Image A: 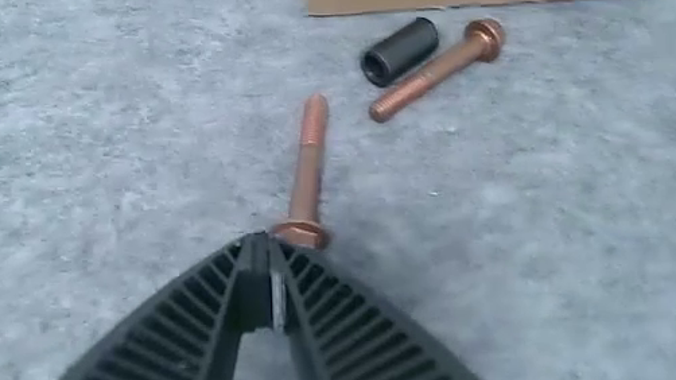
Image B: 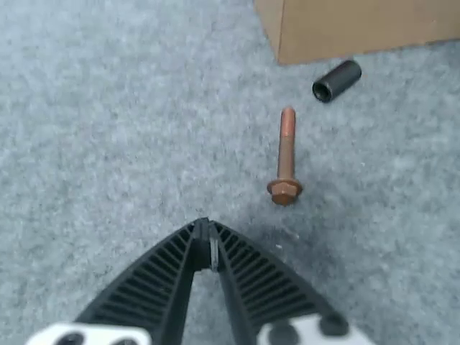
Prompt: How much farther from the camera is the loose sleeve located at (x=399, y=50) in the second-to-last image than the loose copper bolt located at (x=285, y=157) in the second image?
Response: 5.4cm

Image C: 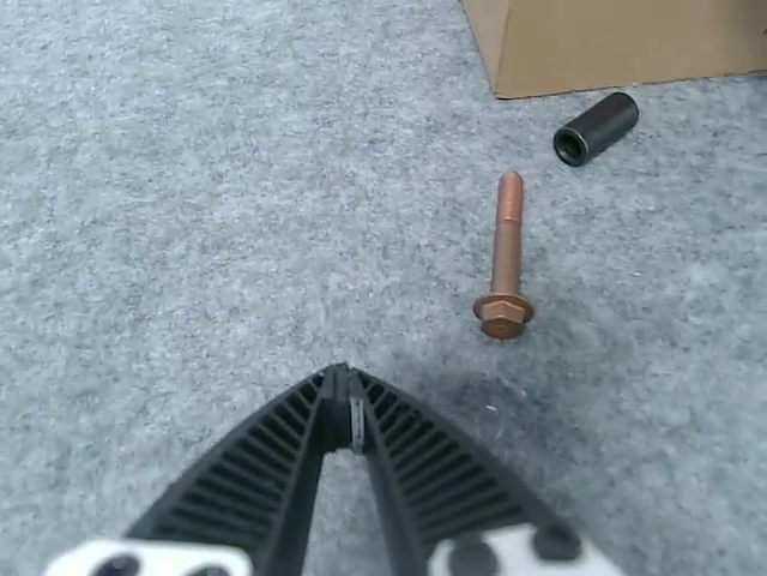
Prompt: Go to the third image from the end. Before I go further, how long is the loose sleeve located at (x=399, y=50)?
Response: ~3.7cm

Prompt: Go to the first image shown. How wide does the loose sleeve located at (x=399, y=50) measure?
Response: ~1.8cm

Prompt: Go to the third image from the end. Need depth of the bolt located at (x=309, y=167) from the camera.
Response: ~22.6cm

